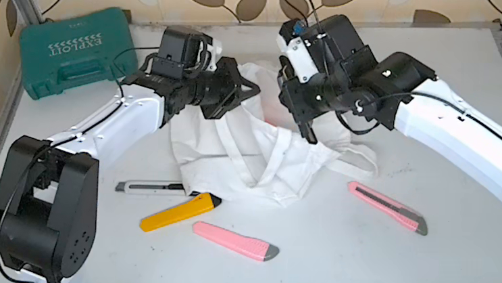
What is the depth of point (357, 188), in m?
0.95
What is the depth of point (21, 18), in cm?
121.2
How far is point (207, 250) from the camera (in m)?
0.89
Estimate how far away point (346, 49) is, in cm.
61.9
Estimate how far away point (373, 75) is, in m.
0.58
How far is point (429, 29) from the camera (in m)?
1.23
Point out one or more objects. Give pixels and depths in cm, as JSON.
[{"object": "green plastic tool case", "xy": [88, 48], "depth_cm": 111.9}]
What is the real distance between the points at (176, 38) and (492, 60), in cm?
84.2
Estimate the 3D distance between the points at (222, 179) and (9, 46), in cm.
59.7
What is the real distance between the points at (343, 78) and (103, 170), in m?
0.30
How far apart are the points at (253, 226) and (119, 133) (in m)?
0.42
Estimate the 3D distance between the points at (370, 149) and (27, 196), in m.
0.62
